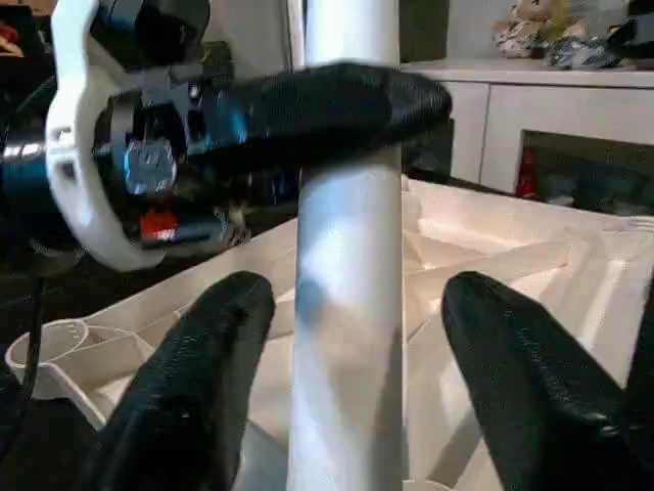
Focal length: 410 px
Say the depth of the spot at (x=434, y=325).
A. 24.4 cm
B. 37.4 cm
B. 37.4 cm
Can you estimate how far the spot at (x=463, y=469) is from the spot at (x=283, y=365)?
A. 7.6 cm
B. 14.9 cm
C. 2.0 cm
D. 3.9 cm
B. 14.9 cm
camera to the spot at (x=115, y=329) distance pls
A. 21.4 cm
B. 36.9 cm
C. 7.2 cm
D. 12.4 cm
B. 36.9 cm
